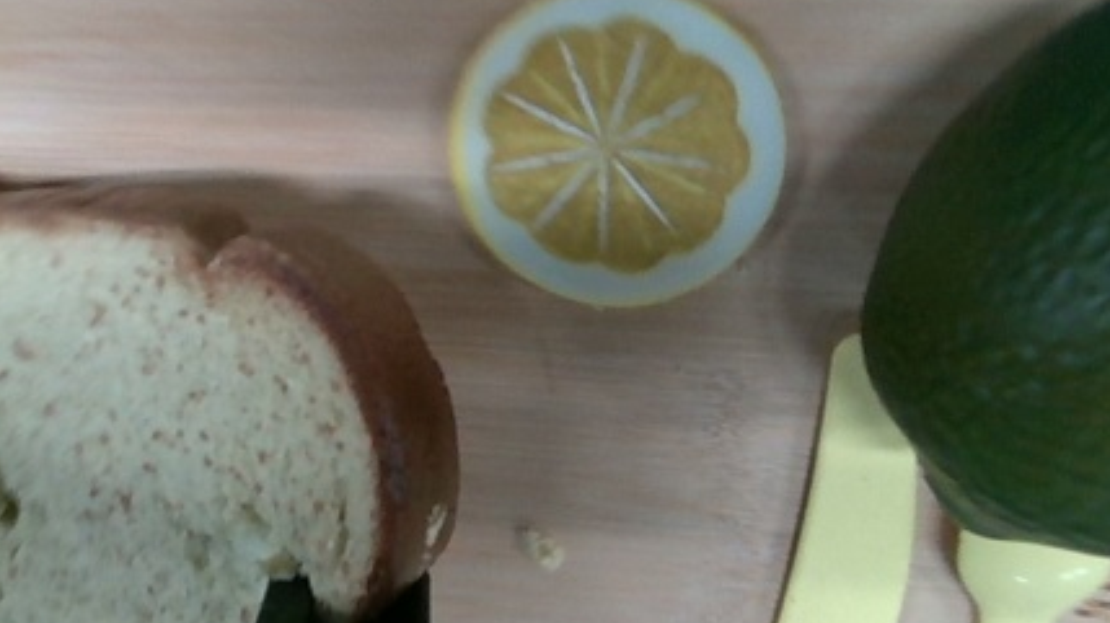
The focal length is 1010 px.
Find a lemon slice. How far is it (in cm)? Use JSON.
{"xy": [619, 143], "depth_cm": 17.7}
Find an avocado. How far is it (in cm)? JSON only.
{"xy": [1072, 277], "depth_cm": 11.9}
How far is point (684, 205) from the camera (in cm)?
17.9
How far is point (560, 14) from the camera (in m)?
0.172
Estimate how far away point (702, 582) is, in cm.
20.9
